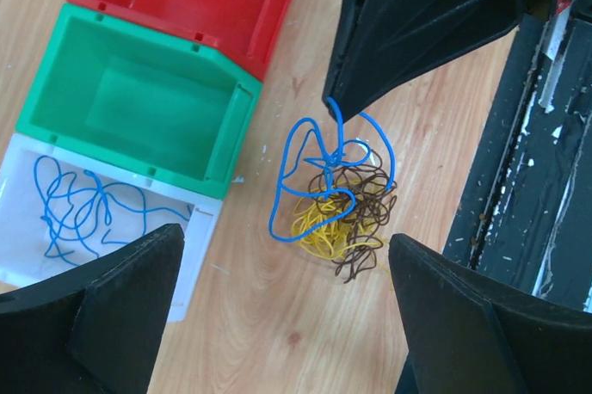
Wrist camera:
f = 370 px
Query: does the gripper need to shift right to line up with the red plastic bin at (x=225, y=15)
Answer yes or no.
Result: no
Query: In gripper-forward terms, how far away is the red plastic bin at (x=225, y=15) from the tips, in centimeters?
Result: roughly 31.8 centimeters
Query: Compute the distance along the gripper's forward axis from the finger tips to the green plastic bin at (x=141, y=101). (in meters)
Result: roughly 0.241 meters
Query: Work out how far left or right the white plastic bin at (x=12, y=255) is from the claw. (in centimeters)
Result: 24.7 centimeters left
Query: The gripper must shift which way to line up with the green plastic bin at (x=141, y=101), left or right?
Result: left
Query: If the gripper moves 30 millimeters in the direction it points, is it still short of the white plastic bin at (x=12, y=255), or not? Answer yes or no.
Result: yes
